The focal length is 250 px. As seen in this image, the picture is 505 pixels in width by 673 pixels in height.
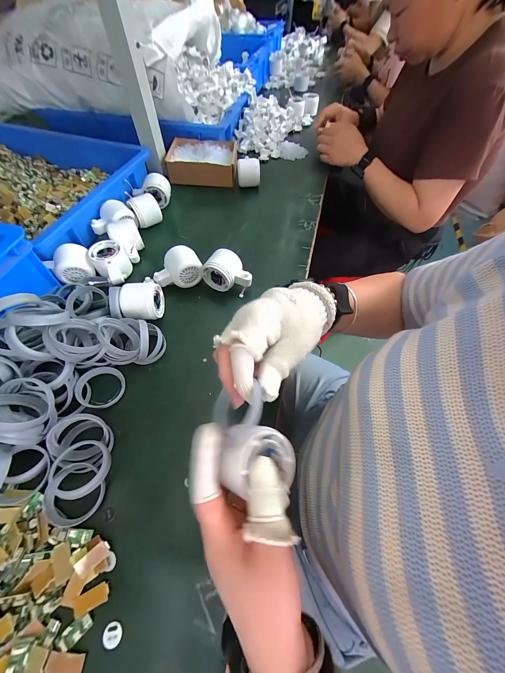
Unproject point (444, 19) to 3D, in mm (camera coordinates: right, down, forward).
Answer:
(409, -673, 525)

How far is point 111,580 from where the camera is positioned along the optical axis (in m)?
0.247

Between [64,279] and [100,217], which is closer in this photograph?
[64,279]

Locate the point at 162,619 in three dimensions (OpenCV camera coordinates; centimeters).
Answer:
(-8.6, 27.0, 23.6)

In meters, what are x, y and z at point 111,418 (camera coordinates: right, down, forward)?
(-0.187, 0.110, 0.328)

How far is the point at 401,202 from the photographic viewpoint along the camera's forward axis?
0.670m

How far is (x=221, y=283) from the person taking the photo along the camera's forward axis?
43.8 centimetres

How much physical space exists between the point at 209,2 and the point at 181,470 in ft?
3.993

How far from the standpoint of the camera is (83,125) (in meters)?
0.742

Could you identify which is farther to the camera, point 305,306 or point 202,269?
point 202,269

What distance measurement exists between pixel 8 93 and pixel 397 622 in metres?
1.296

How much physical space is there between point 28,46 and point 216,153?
51.8cm

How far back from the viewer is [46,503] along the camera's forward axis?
0.264 m

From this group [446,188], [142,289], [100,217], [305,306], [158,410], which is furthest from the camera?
[446,188]

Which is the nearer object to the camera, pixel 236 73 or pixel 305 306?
pixel 305 306

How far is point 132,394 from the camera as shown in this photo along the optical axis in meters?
0.348

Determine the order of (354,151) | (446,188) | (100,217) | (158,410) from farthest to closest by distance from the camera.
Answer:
(354,151) > (446,188) > (100,217) > (158,410)

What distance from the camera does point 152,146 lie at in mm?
620

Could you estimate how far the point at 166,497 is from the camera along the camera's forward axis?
0.981 feet

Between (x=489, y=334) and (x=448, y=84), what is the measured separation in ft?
2.463

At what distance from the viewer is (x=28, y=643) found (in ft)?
0.729

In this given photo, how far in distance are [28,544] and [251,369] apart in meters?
0.292

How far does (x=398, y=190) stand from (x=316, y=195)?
23.0 centimetres
